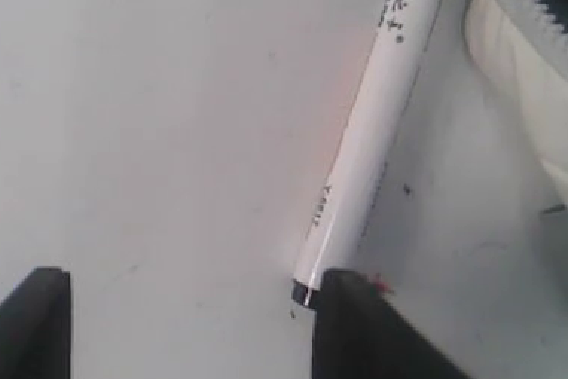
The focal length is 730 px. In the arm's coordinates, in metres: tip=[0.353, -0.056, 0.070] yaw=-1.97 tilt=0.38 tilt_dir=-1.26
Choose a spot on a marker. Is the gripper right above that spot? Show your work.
Marker: at (385, 92)
Going straight down, the gripper lands at: (121, 218)
Error right in the image ≈ 0.067 m
Error up in the image ≈ 0.032 m
Image right, in the arm's axes = (cos(yaw), sin(yaw)) = (cos(-1.97), sin(-1.97)) = (-0.389, -0.921)
Image up, in the arm's axes = (-sin(yaw), cos(yaw)) = (0.921, -0.389)
Move = error right · image right + error up · image up = 0.067 · (-0.389, -0.921) + 0.032 · (0.921, -0.389) = (0.003, -0.074) m
New position = tip + move = (0.353, -0.056) + (0.003, -0.074) = (0.356, -0.130) m
Length of the move = √(0.003² + (-0.074)²) = 0.074 m
Lined up (within 0.02 m)? 0.074 ≥ 0.02, so no
